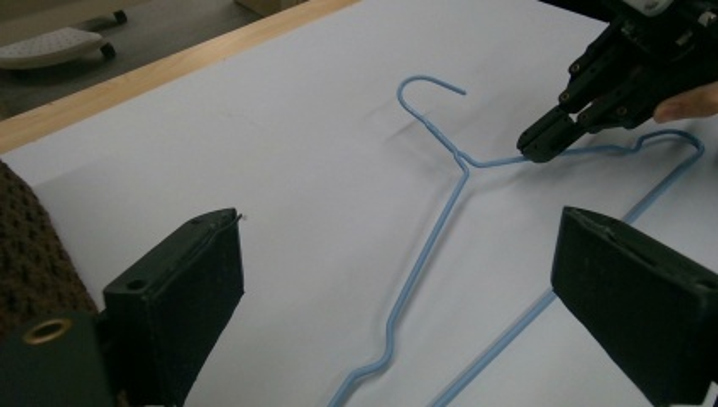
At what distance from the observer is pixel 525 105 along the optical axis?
36.2 centimetres

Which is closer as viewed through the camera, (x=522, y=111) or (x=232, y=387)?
(x=232, y=387)

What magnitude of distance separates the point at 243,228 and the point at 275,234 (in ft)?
0.09

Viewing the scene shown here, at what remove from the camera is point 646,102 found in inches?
9.15

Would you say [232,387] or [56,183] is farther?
[56,183]

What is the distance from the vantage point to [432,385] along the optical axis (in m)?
0.20

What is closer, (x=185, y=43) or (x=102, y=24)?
(x=185, y=43)

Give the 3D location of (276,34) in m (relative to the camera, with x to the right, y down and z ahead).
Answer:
(-0.111, -0.226, 0.491)

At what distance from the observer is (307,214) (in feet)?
0.92

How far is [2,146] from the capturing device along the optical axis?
1.169ft

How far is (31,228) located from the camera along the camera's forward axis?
0.739ft

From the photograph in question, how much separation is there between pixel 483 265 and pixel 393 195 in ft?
0.28

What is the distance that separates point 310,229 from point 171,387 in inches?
8.12

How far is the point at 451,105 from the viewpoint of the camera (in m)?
0.36

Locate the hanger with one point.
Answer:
(424, 262)

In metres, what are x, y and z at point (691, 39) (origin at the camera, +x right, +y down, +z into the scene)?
(0.194, -0.096, 0.213)

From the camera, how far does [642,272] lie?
68mm

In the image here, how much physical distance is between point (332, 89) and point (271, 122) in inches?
3.09
